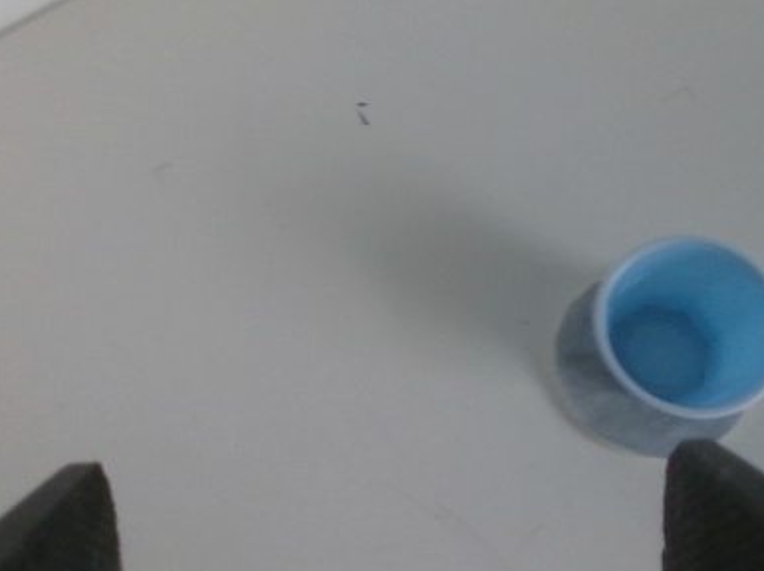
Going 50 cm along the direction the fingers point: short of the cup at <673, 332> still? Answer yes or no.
No.

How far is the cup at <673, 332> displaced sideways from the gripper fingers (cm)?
Around 13.9 cm to the right.

